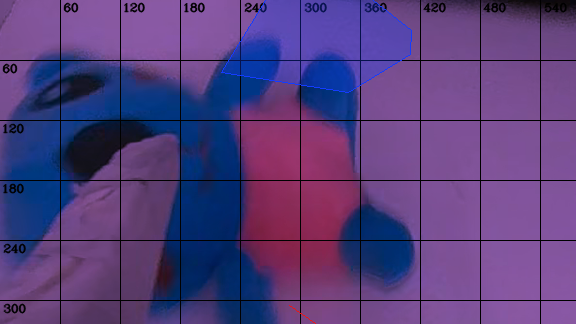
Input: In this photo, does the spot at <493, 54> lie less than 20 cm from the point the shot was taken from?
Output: No.
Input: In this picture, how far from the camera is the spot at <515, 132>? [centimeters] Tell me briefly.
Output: Maybe 42.1 cm.
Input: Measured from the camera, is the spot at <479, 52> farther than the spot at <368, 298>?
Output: Yes.
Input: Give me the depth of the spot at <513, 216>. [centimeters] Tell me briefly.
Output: Estimated at 36.5 cm.
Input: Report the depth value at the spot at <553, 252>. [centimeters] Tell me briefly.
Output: Around 34.4 cm.
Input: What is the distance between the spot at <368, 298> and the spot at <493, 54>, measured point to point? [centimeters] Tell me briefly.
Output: It comes to 24.2 cm.
